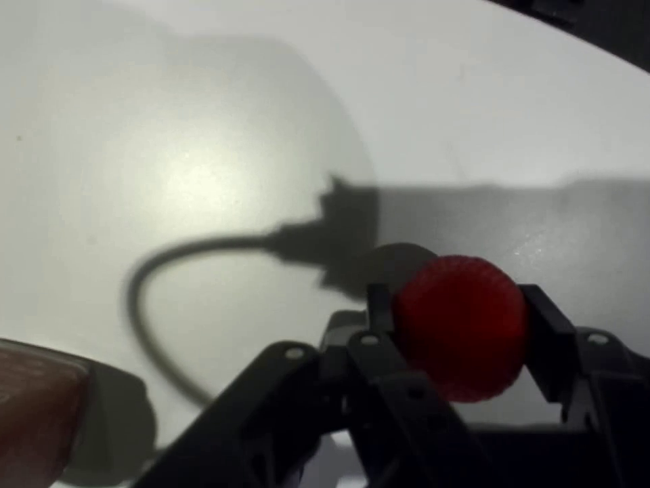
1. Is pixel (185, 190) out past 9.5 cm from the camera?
Yes.
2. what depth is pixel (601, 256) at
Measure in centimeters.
18.5
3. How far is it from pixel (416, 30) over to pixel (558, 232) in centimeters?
9.3
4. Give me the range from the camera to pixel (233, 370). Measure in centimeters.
19.0
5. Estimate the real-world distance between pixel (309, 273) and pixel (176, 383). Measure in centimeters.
6.4
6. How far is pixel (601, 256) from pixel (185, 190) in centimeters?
15.9
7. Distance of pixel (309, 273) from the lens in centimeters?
18.7
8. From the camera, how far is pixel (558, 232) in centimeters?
18.5
